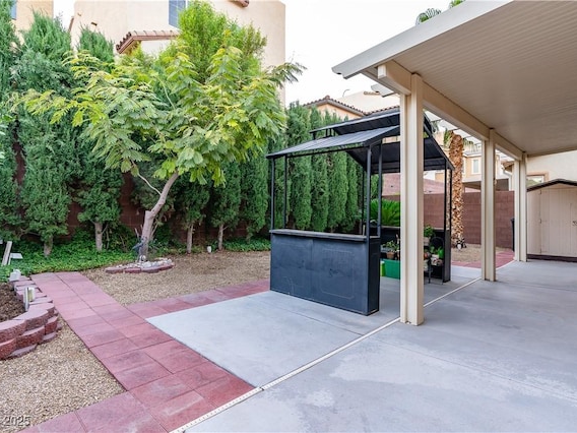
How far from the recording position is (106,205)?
6725 mm

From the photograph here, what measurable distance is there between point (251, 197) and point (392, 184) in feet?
27.4

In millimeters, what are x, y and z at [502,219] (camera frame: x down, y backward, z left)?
(77, -10499, -6812)

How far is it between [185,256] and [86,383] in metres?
5.35

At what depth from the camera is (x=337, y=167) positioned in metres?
10.9

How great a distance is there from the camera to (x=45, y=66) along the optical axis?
5.99 meters

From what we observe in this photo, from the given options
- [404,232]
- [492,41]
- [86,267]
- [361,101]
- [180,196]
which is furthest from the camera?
[361,101]

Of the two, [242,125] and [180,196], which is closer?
[242,125]

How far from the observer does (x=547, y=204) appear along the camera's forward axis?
8.61 m

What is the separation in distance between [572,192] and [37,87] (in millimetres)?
11792

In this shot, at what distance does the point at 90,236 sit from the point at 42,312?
14.0 ft

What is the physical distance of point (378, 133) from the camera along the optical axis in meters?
4.21

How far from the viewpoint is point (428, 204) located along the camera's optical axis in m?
12.0

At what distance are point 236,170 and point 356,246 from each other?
16.4ft

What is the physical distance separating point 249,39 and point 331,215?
5.80 meters

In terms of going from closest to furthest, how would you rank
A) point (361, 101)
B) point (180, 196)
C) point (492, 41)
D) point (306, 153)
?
1. point (492, 41)
2. point (306, 153)
3. point (180, 196)
4. point (361, 101)

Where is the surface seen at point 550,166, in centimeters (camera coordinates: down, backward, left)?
(-198, -1291, -1028)

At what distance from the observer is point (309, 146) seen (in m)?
4.82

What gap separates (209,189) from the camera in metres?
8.08

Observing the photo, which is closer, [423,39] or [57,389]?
[57,389]

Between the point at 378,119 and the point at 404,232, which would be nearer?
the point at 404,232

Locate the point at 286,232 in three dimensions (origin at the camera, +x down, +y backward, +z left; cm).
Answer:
(23, -485, 2)

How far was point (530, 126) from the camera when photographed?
581cm
